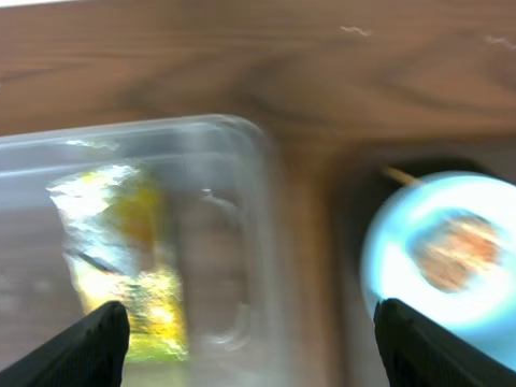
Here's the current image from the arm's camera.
How far is the wrapper near (x=108, y=200) displaced sideways from the gripper fingers?
Answer: left by 79 millimetres
how far is the wrapper near (x=108, y=200) in front of gripper along the direction its pointing
Answer: 99 millimetres
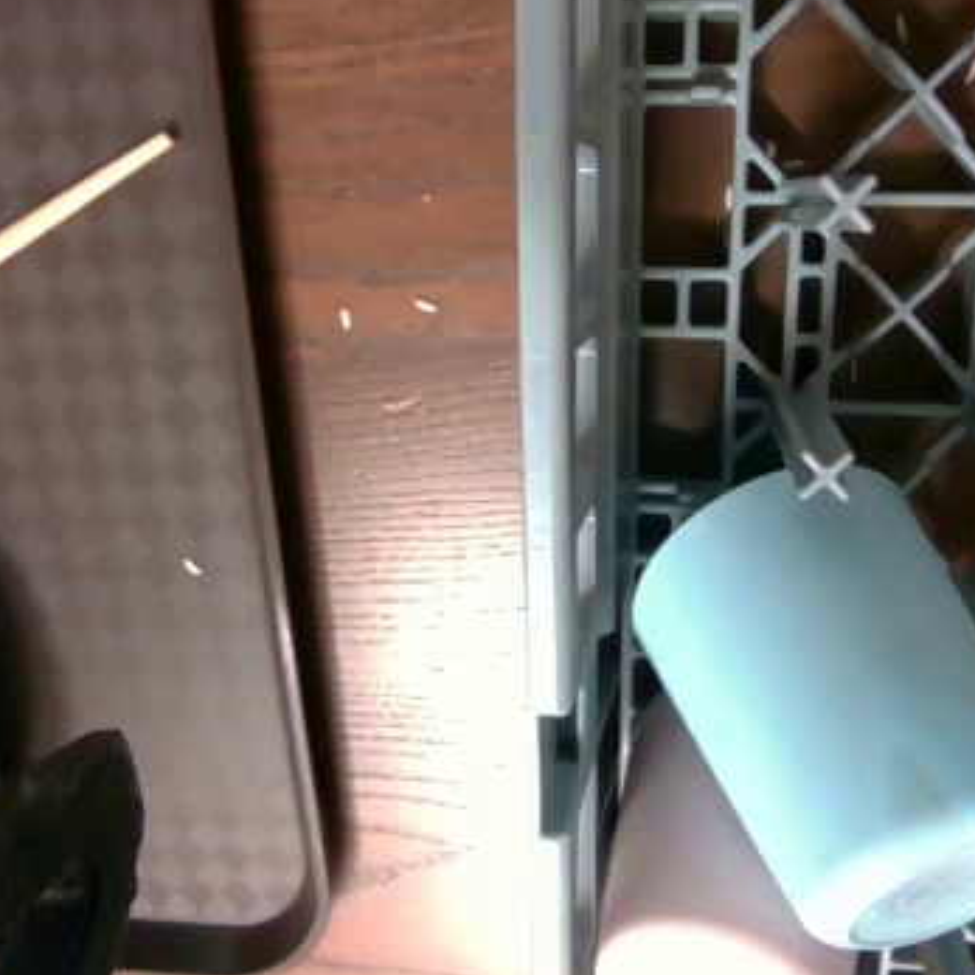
How far is the brown tray near (x=23, y=467) displaced sideways from the gripper fingers?
Answer: left by 193 millimetres
how far is the brown tray near (x=23, y=467) in front of gripper along the direction its pointing
Answer: 205 millimetres
